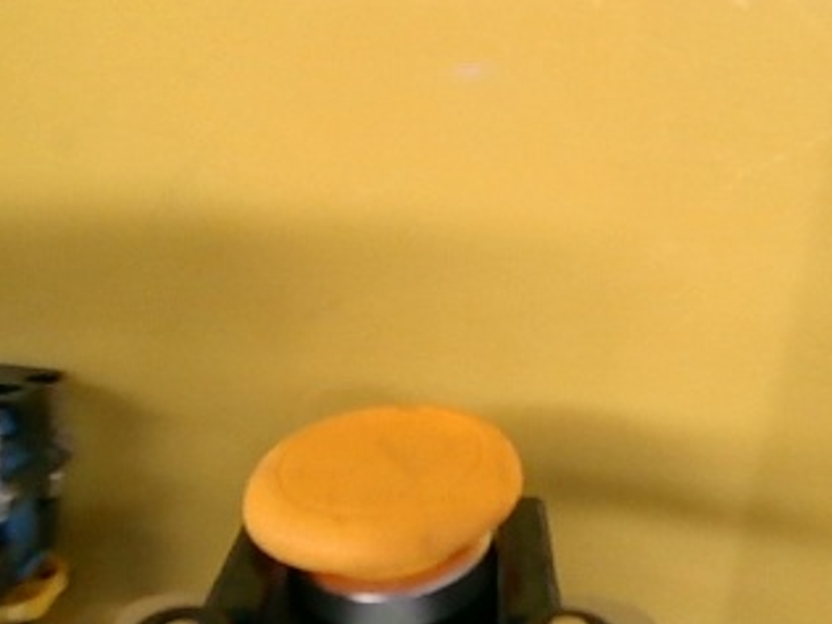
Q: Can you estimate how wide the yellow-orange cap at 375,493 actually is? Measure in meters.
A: Probably around 0.037 m.
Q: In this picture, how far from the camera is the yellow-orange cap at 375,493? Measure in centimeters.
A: Maybe 14.0 cm.
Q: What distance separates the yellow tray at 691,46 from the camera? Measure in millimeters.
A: I'd say 177 mm.
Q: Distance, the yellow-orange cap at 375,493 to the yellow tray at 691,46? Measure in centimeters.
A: Estimated: 9.3 cm.
